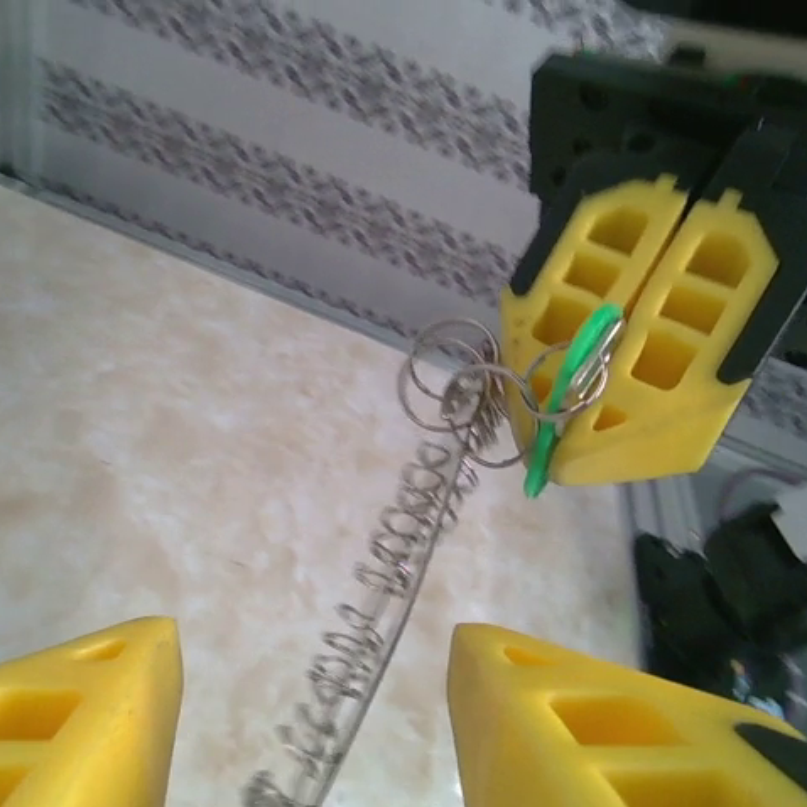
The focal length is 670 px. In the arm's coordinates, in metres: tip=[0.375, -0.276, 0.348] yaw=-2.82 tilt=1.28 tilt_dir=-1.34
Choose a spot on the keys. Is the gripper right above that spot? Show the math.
Keys: at (569, 392)
Spot straight below the gripper: below the image
Offset right in the image ≈ 0.047 m
Offset up in the image ≈ 0.052 m
Image right, in the arm's axes = (cos(yaw), sin(yaw)) = (cos(-2.82), sin(-2.82)) = (-0.949, -0.316)
Image up, in the arm's axes = (-sin(yaw), cos(yaw)) = (0.316, -0.949)
Move = offset right × image right + offset up × image up = 0.047 × (-0.949, -0.316) + 0.052 × (0.316, -0.949) = (-0.028, -0.064) m
Target = tip + move = (0.375, -0.276) + (-0.028, -0.064) = (0.347, -0.340) m
Distance to move = √((-0.028)² + (-0.064)²) = 0.070 m
Lined up (within 0.02 m)? 0.070 ≥ 0.02, so no
